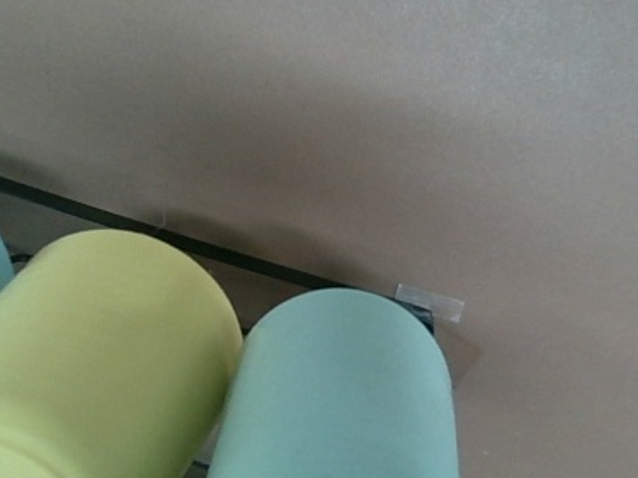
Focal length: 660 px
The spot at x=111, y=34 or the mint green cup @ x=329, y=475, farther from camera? spot at x=111, y=34
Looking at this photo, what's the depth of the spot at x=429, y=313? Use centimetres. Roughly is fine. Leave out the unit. 28
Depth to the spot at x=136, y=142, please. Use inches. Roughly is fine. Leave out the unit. 11
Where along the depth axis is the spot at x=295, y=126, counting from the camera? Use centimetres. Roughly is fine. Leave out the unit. 27
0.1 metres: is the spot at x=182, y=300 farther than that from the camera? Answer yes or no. Yes.
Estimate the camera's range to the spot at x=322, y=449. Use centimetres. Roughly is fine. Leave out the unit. 13
